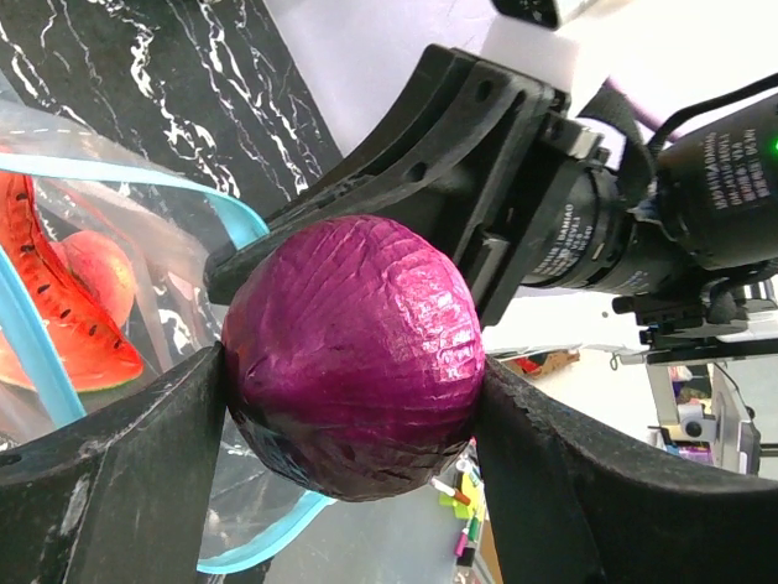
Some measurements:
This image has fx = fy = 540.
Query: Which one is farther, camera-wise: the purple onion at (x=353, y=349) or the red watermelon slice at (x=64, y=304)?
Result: The red watermelon slice is further away.
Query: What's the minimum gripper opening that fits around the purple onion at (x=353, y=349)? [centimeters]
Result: 6.0cm or so.
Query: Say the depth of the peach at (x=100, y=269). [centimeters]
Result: About 32.0cm.
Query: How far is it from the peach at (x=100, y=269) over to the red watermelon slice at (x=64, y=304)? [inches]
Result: Somewhere around 1.4in.
